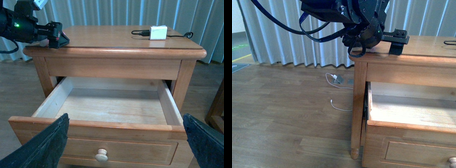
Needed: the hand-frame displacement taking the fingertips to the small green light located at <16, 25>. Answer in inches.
left by 8.0in, then up by 1.4in, then forward by 8.9in

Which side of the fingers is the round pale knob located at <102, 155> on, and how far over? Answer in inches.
left by 1.1in

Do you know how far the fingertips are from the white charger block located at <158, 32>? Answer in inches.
14.9in

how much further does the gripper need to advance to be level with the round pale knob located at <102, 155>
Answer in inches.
3.6in

